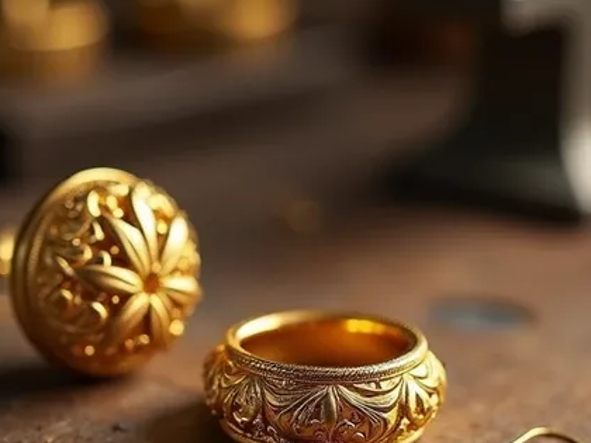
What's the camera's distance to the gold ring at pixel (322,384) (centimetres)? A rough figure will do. 25 cm
